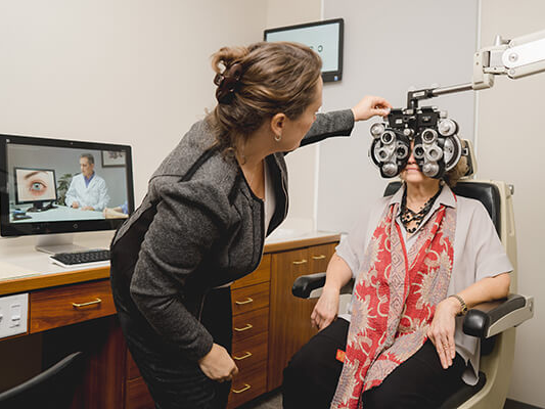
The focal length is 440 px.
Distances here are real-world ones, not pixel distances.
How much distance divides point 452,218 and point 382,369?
0.56 meters

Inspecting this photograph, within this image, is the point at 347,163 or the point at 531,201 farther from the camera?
the point at 347,163

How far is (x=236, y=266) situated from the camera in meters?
0.91

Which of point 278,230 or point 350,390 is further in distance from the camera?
point 278,230

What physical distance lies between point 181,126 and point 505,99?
5.47ft

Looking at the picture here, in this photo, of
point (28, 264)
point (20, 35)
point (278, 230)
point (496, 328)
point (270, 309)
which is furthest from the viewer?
point (278, 230)

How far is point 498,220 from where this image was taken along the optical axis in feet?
4.97

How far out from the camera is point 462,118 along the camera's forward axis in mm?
2235

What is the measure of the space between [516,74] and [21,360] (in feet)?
6.62

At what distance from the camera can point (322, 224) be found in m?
2.78

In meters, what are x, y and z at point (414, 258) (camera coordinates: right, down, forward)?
(0.47, 0.18, 1.46)

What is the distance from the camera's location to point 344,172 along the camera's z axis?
2664 mm

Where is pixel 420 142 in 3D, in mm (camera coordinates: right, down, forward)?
(497, -208, 1480)

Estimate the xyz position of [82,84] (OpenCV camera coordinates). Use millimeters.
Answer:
(-845, -534, 1991)

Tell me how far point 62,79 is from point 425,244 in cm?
163

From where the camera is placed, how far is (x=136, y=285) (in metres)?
0.82

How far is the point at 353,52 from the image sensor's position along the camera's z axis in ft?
8.60

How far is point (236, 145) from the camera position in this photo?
0.89 m

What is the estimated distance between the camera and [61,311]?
1.37 meters

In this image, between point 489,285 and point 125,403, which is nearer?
point 489,285

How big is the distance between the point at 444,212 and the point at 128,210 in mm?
1268

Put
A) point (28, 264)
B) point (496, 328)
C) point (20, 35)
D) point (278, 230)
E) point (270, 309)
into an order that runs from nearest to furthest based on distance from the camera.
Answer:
point (496, 328) → point (28, 264) → point (20, 35) → point (270, 309) → point (278, 230)

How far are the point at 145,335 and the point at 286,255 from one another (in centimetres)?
127
